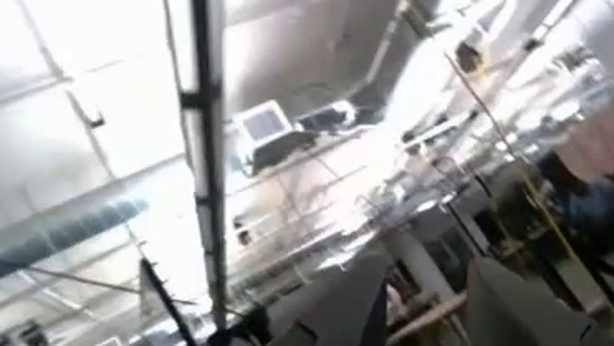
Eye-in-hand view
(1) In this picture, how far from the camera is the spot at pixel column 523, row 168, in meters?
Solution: Approx. 4.46 meters.
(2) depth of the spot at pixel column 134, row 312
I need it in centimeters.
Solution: Approx. 454 centimeters.
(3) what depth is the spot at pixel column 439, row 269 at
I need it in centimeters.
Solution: Approx. 450 centimeters.
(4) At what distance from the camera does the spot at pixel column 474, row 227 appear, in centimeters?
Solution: Approx. 452 centimeters.
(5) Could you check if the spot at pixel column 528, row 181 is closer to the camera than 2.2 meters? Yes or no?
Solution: No.
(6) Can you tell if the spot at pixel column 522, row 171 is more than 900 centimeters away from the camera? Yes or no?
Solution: No.
